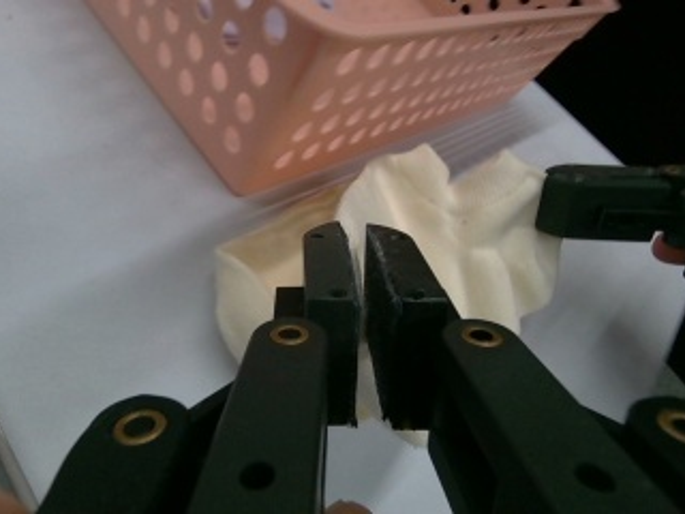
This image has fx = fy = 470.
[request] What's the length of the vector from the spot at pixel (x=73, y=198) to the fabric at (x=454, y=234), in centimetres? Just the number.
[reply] 13.1
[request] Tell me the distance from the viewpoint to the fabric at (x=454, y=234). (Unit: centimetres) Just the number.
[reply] 16.8
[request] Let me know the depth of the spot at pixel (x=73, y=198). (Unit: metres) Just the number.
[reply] 0.148
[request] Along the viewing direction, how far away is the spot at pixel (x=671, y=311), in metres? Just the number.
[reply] 0.297
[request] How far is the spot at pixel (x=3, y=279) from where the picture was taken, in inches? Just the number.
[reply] 4.9
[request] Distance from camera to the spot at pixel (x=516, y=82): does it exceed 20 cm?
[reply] yep
